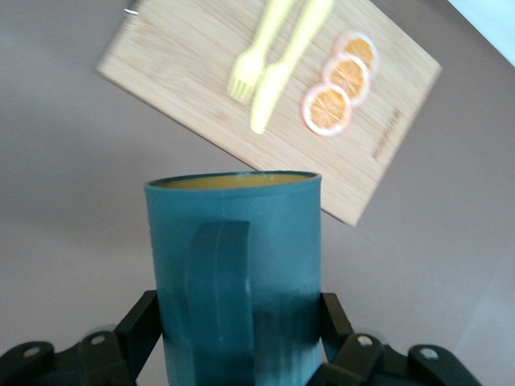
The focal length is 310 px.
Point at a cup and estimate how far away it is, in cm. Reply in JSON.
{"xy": [235, 236], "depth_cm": 10.0}
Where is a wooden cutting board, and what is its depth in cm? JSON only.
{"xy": [172, 54], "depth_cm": 30.9}
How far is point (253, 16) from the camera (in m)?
0.326
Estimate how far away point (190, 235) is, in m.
0.108
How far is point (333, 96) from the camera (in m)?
0.354
